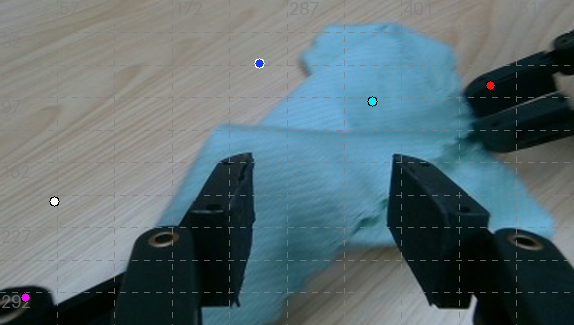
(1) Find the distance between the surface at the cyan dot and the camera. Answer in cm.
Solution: 18.5
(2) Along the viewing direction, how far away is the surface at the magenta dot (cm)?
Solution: 5.6
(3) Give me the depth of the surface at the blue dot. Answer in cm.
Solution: 20.6
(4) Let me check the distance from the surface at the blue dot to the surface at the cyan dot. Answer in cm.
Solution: 7.2
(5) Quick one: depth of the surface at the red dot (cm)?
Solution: 16.8
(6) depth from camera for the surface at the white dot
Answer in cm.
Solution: 15.8
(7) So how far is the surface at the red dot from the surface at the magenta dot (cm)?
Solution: 19.3
